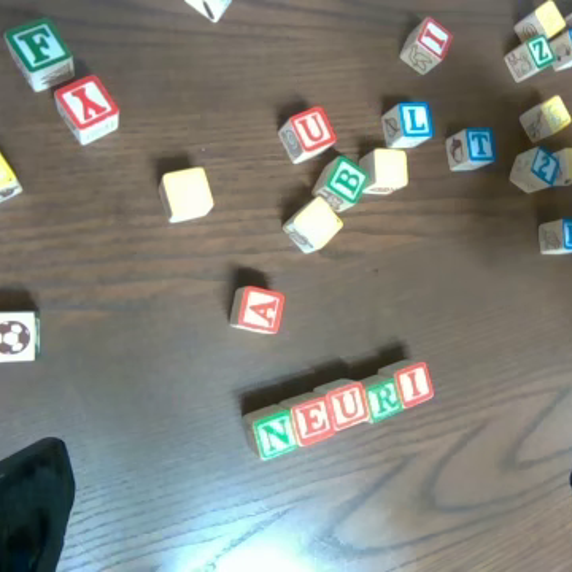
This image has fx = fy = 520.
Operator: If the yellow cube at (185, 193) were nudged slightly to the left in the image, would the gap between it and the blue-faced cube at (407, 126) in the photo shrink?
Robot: no
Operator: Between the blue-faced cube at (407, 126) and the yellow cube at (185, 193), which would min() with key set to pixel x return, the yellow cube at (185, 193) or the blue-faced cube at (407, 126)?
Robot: the yellow cube
